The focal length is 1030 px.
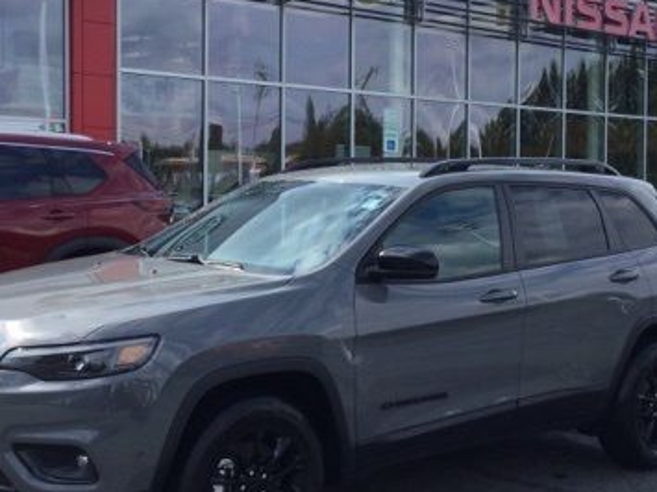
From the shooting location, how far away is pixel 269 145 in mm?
17659

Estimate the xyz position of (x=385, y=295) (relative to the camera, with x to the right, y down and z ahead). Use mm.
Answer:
(258, 219, 4645)

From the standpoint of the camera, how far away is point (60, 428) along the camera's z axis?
3834 millimetres

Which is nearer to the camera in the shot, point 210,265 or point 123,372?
point 123,372

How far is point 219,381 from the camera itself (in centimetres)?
406

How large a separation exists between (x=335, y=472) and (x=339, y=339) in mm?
601

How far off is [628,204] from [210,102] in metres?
11.5

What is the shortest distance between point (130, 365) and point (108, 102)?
1217 cm

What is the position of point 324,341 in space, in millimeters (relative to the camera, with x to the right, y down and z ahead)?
(-16, 402, 4378)

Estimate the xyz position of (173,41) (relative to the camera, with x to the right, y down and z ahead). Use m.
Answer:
(-2.51, -3.30, 16.41)

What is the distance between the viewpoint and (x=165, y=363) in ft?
12.9

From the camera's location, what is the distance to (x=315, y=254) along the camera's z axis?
15.4ft

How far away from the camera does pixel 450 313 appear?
487 centimetres

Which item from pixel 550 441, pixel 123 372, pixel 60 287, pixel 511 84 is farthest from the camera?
pixel 511 84

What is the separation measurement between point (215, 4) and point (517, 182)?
12.3m

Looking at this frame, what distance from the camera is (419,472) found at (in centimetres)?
582

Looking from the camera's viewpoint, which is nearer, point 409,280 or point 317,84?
point 409,280

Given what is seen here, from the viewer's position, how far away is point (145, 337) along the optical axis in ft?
12.9

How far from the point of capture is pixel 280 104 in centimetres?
1785

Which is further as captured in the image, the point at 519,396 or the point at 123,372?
the point at 519,396

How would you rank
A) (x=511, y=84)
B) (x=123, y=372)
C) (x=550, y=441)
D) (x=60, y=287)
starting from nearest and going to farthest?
(x=123, y=372), (x=60, y=287), (x=550, y=441), (x=511, y=84)

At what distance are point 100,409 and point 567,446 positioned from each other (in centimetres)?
359

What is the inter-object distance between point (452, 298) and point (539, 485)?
1427 millimetres
